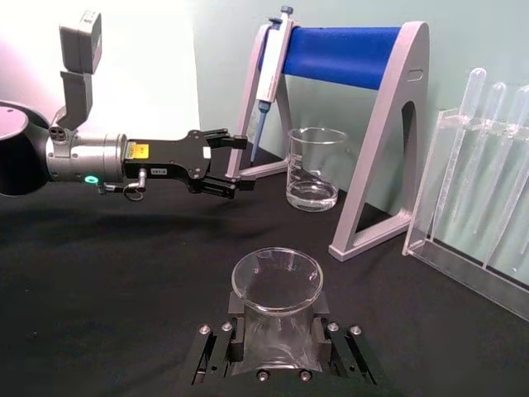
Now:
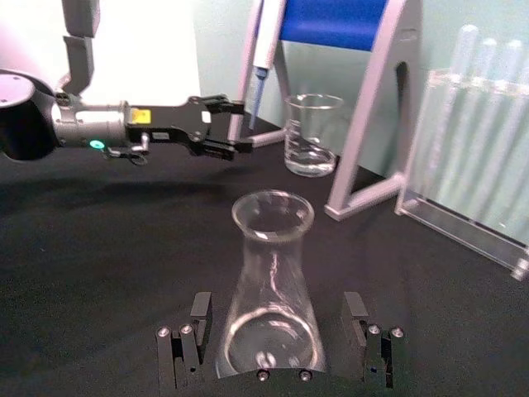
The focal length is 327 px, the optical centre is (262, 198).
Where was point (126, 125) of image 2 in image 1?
[122, 160]
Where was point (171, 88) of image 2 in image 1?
[171, 113]
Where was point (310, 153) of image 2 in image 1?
[312, 187]
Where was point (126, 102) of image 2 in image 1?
[123, 136]
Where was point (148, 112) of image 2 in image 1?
[146, 146]
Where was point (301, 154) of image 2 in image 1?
[302, 188]
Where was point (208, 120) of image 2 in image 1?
[209, 155]
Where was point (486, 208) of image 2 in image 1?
[497, 251]
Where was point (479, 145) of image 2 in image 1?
[489, 186]
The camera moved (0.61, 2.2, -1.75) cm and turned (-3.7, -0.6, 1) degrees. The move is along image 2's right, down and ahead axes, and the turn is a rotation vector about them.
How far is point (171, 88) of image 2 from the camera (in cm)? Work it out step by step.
Match in image 1: (171, 113)
Lens distortion: small
Corrected for the turn = (171, 113) rotated by (3.7, 0.6, -1) degrees = (171, 92)
Disparity in y = 92 - 88 = 4 px, too small to triangulate
Depth ≈ 104.8 cm
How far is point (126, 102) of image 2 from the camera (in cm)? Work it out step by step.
Match in image 1: (123, 136)
Lens distortion: small
Corrected for the turn = (123, 136) rotated by (3.7, 0.6, -1) degrees = (124, 117)
Disparity in y = 117 - 102 = 15 px
Pixels from centre = 117 - 198 = -81 px
Depth = (focal length · move down - pixels from centre · move ahead) / disparity = (327 · 2.2 - (-81) · (-1.75)) / 15 = (719.4 - 141.75) / 15 = 577.65 / 15 = 38.5 cm
